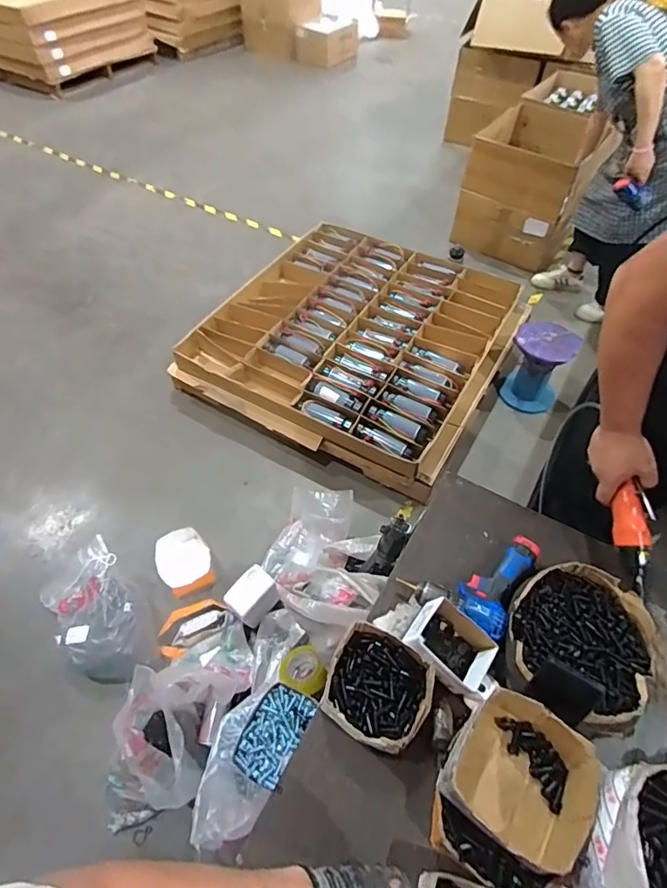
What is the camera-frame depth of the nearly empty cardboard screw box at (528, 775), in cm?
63.2
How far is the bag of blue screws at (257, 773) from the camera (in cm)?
101.2
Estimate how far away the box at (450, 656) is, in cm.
79.2
